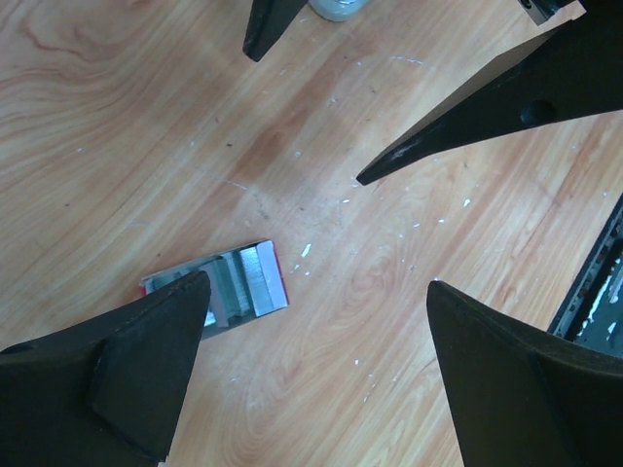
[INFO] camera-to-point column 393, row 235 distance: 0.244m.
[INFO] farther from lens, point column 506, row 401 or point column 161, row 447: Point column 161, row 447.
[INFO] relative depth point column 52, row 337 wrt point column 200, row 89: -0.108m.
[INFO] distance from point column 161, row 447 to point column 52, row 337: 0.048m.
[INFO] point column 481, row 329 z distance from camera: 0.098m.
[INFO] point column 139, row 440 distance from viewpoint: 0.095m.
